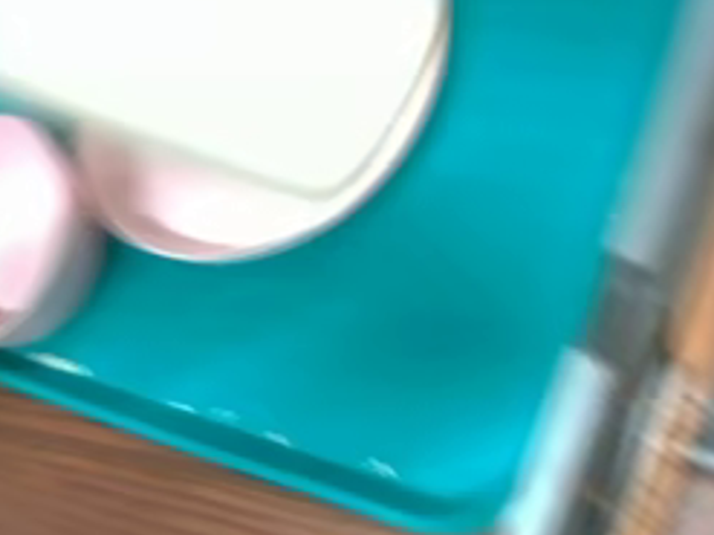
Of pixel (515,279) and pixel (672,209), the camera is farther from pixel (515,279).
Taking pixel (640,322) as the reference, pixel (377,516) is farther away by 76 mm.
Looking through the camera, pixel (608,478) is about 288 mm away.
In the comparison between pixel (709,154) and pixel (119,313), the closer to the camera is pixel (709,154).
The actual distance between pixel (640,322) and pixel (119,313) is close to 256 mm.
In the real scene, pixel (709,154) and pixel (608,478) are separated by 106 mm, point to point.
